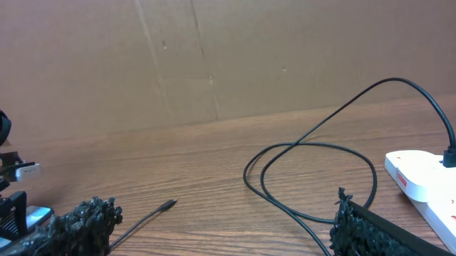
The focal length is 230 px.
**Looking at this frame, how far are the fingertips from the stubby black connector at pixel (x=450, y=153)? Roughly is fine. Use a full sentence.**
The distance from the fingertips to the stubby black connector at pixel (x=450, y=153) is 12 inches.

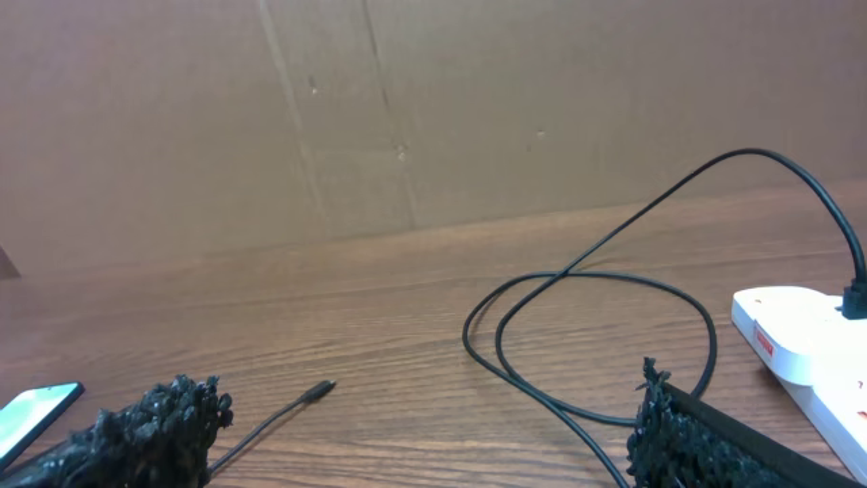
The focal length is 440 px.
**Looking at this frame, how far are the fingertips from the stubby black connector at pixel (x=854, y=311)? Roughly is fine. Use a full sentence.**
The distance from the fingertips to the stubby black connector at pixel (x=854, y=311) is 13 inches.

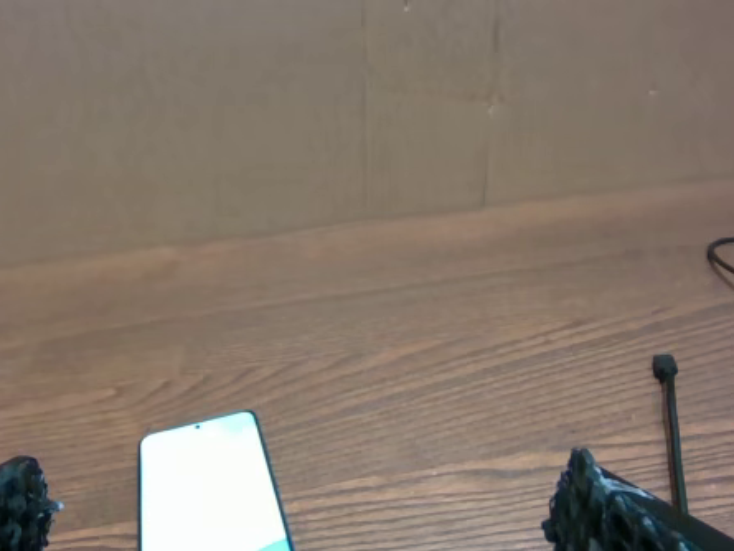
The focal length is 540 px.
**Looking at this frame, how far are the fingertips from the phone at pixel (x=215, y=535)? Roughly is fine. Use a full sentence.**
The distance from the fingertips to the phone at pixel (x=215, y=535) is 8 inches.

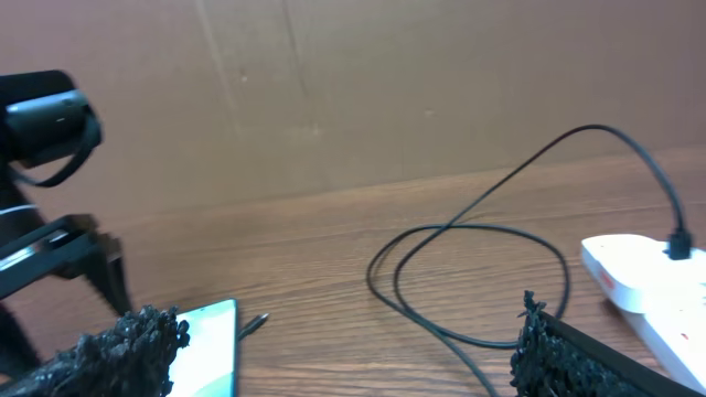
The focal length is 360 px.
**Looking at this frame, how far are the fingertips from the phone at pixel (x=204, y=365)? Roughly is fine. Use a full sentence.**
The distance from the fingertips to the phone at pixel (x=204, y=365) is 11 inches.

